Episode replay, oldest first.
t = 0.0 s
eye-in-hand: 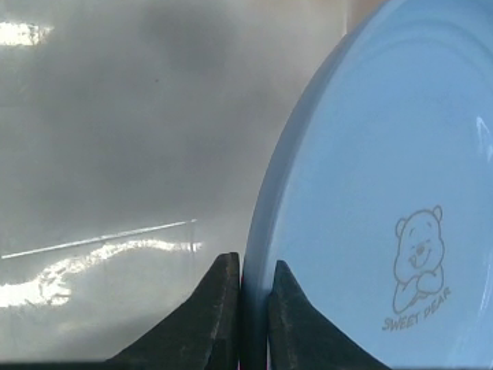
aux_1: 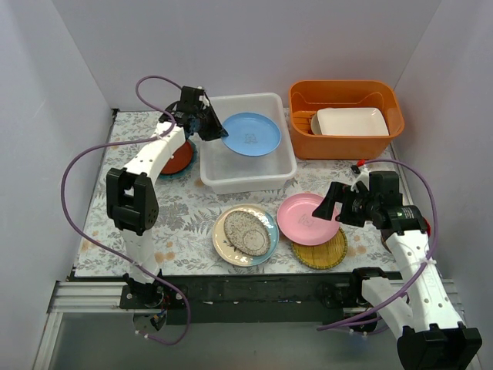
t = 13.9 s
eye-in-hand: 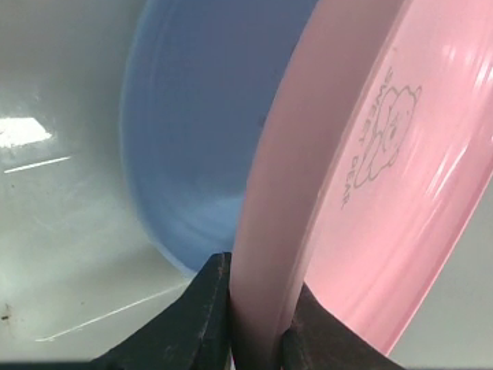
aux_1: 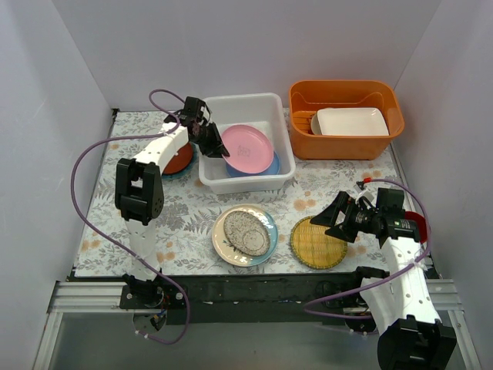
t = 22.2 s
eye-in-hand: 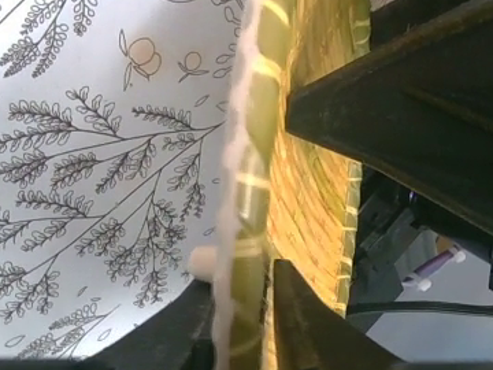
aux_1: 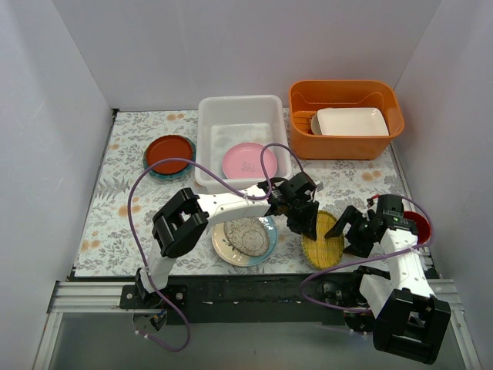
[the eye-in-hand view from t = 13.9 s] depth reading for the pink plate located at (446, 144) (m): 0.227
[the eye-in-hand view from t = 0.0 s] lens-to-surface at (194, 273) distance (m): 0.333
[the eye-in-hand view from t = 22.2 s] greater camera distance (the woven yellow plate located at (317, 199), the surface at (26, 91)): woven yellow plate located at (317, 199)
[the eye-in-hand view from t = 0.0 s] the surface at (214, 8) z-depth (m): 0.306
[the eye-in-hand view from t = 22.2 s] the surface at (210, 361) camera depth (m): 0.083
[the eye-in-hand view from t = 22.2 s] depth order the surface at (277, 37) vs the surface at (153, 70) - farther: surface at (153, 70)
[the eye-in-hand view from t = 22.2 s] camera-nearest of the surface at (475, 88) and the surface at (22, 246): surface at (475, 88)
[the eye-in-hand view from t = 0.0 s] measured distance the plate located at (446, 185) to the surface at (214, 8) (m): 0.173
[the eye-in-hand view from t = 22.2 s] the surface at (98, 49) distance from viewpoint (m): 0.170
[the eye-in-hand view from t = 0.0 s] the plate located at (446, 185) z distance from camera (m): 0.200
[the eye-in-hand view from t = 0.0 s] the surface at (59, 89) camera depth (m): 0.270
